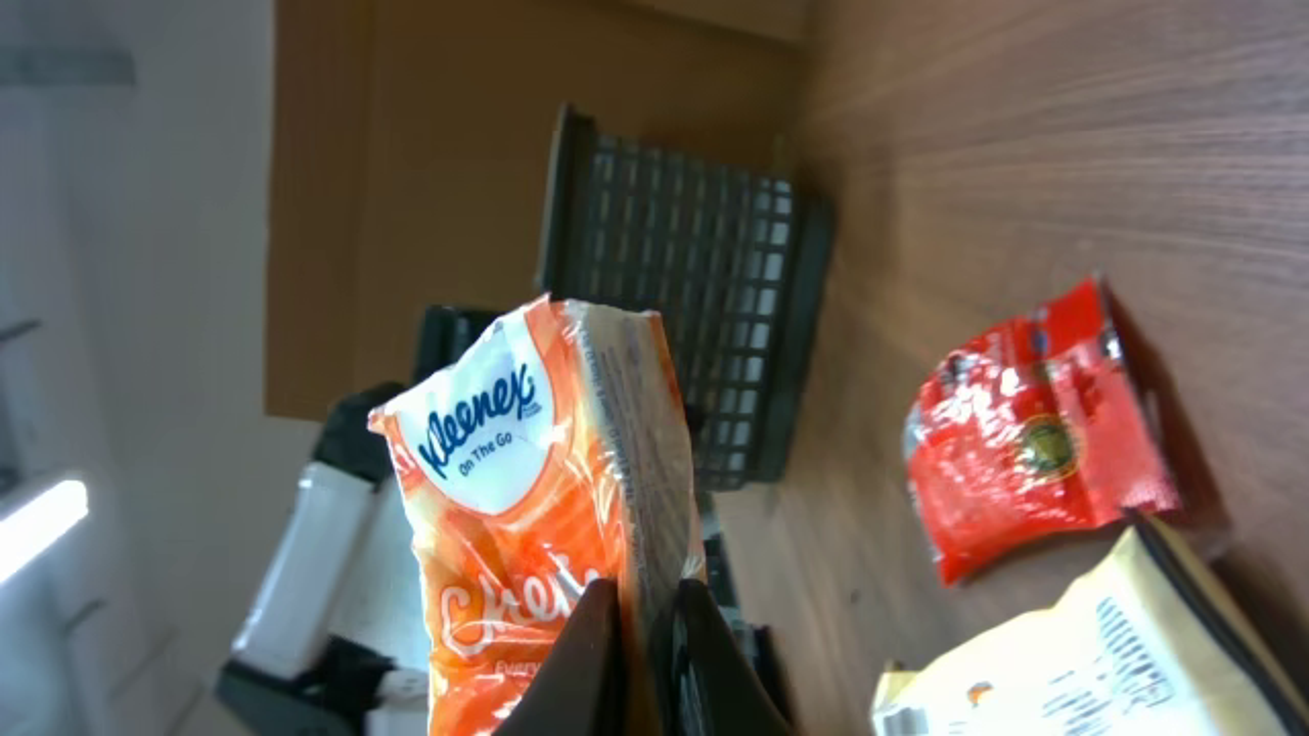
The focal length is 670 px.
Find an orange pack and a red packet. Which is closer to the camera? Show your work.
Orange pack: at (538, 438), depth ≈ 10.9 cm
Red packet: at (1033, 458), depth ≈ 26.7 cm
Compare the depths: 10.9 < 26.7
Closer to the camera: orange pack
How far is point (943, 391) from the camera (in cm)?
31.9
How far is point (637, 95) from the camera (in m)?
0.951
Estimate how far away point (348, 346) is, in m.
1.032
